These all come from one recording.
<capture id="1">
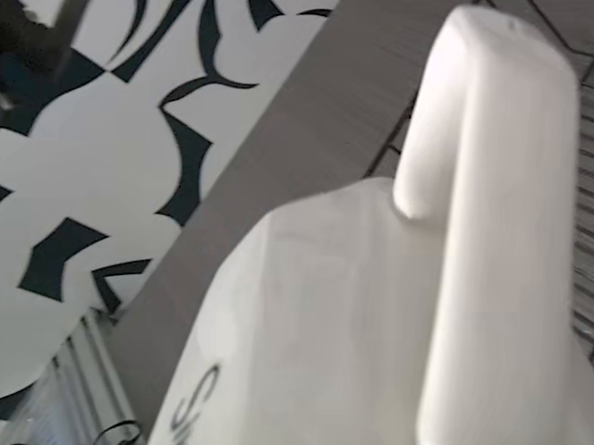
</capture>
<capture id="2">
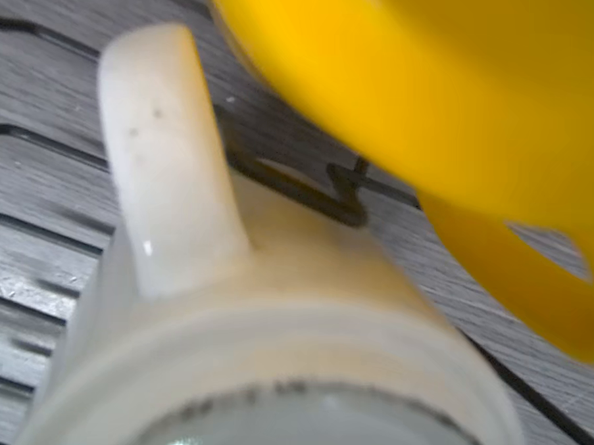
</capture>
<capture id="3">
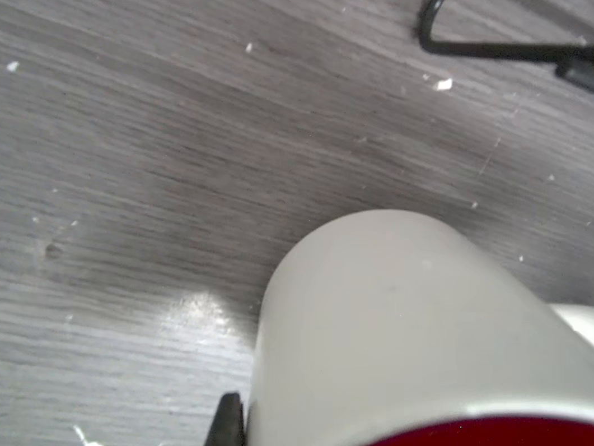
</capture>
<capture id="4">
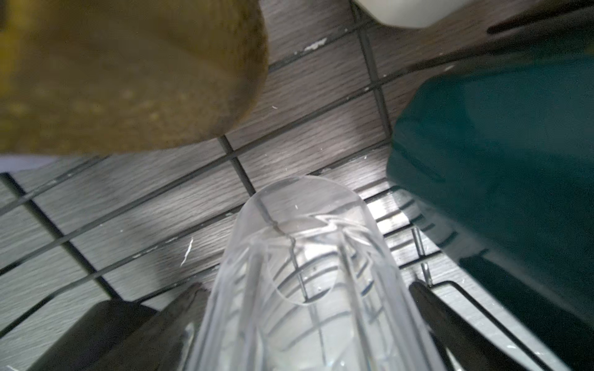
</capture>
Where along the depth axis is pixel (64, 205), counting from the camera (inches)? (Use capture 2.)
5.8
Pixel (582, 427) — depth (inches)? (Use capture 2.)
8.4
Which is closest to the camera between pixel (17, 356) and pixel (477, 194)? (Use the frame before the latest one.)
pixel (17, 356)
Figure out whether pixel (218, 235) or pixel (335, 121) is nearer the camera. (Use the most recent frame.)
pixel (335, 121)
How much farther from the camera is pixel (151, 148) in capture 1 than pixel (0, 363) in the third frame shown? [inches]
26.8
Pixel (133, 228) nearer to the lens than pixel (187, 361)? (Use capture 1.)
no
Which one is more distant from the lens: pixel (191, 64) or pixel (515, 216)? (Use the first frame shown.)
pixel (191, 64)
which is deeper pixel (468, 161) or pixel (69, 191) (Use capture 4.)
pixel (69, 191)
